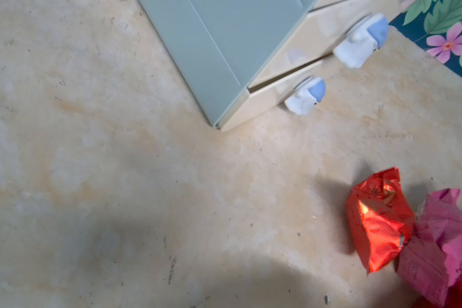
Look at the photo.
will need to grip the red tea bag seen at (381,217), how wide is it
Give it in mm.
approx. 50 mm
